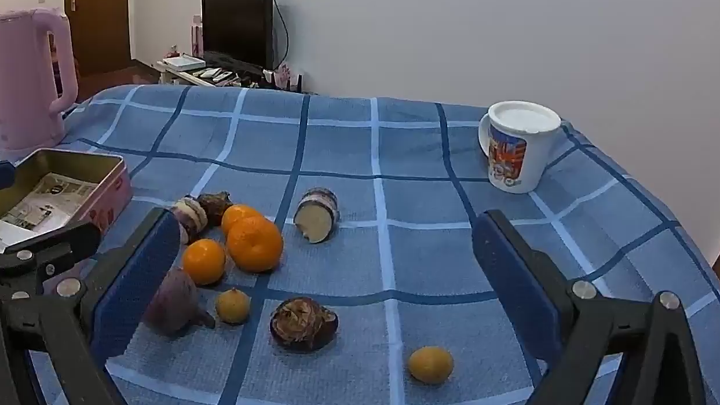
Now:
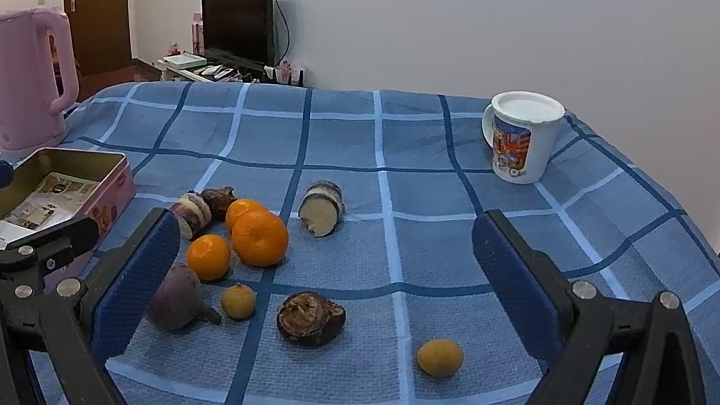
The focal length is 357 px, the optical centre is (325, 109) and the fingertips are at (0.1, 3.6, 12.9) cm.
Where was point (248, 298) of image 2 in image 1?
[242, 303]
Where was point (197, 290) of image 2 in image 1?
[192, 294]
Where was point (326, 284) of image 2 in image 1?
[320, 290]
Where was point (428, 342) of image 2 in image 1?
[419, 349]
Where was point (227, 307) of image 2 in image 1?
[222, 311]
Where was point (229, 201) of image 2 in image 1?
[225, 207]
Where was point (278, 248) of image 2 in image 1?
[273, 254]
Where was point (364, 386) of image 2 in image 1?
[355, 391]
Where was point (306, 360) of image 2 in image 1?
[298, 365]
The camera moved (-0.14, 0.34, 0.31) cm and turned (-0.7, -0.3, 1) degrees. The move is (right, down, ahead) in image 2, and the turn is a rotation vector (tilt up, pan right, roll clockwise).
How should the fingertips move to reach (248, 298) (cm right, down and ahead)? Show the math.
Match in image 1: (242, 303)
Lens distortion: too large to triangulate
Depth ≈ 22.7 cm
Right of the camera ≈ -5.6 cm
Down from the camera ≈ 13.6 cm
Offset = (right, down, depth) - fingertips = (-5.6, 13.6, 22.7) - (0.1, 3.6, 12.9) = (-5.7, 10.0, 9.8) cm
Would closing now pinch that exact spot? no
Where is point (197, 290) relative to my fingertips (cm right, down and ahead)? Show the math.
Match in image 1: (192, 294)
Lens distortion: too large to triangulate
Depth ≈ 21.5 cm
Right of the camera ≈ -9.0 cm
Down from the camera ≈ 12.7 cm
Offset = (right, down, depth) - fingertips = (-9.0, 12.7, 21.5) - (0.1, 3.6, 12.9) = (-9.1, 9.1, 8.6) cm
Would closing now pinch that exact spot? no
